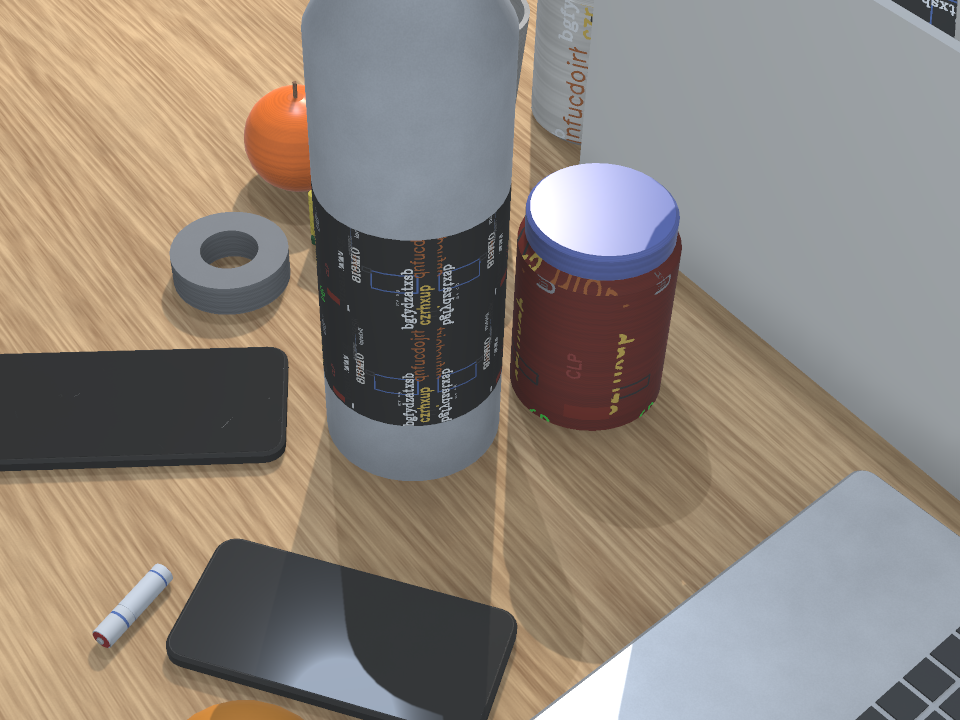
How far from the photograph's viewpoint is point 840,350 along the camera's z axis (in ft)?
2.544

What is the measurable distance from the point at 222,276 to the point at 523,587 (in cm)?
24.8

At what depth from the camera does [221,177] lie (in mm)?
912

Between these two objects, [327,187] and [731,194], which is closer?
[327,187]

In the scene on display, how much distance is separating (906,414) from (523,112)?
336 millimetres

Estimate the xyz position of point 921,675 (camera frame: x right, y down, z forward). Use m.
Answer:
(0.191, 0.137, 0.660)

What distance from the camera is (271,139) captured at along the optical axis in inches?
34.04

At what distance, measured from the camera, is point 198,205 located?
893 mm

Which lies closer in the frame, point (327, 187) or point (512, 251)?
point (327, 187)

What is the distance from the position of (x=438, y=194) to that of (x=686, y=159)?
23.4 centimetres

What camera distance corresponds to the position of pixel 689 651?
26.27 inches

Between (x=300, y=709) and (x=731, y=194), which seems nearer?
(x=300, y=709)

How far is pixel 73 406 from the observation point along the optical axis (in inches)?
30.16

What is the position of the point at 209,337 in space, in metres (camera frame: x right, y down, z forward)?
(-0.145, -0.012, 0.815)

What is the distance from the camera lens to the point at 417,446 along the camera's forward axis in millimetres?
730

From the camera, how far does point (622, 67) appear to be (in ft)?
2.718

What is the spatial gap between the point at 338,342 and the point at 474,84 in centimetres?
16.0
